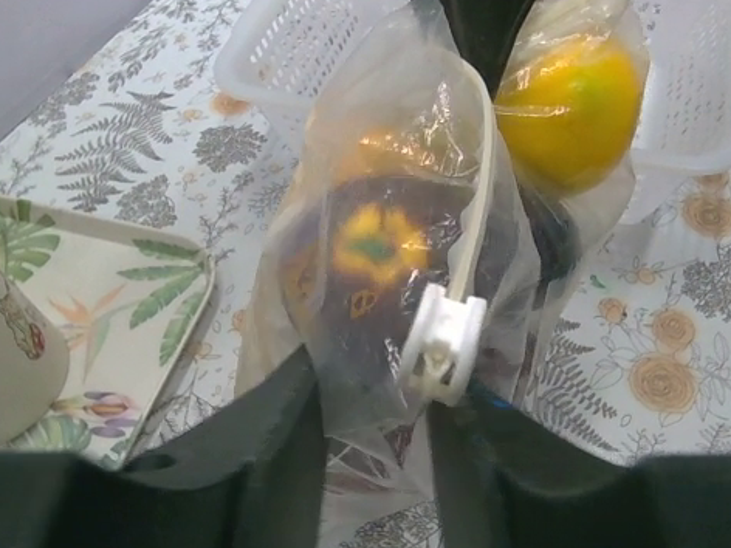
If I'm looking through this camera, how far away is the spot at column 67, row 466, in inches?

1.4

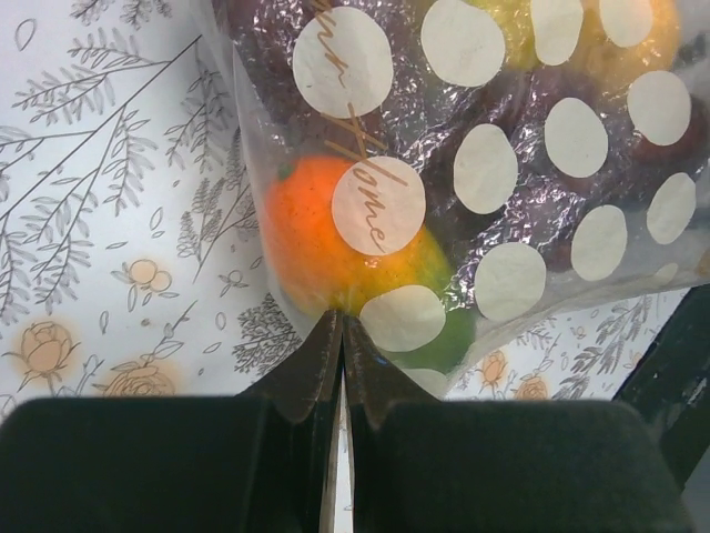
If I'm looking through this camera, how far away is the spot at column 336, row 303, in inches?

5.7

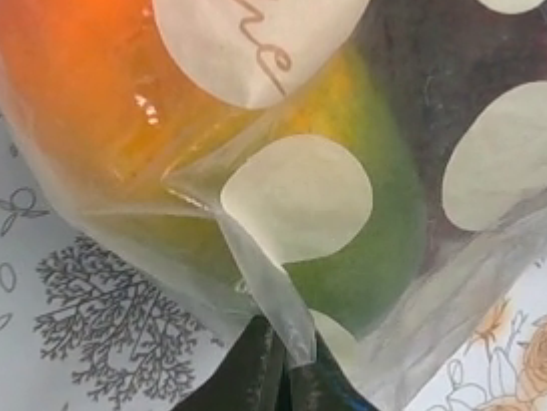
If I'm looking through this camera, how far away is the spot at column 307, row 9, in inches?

4.2

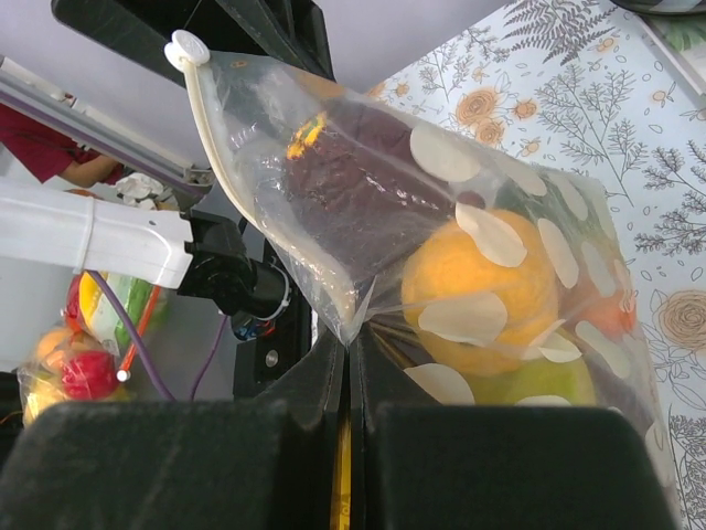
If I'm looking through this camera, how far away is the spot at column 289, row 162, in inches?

6.2

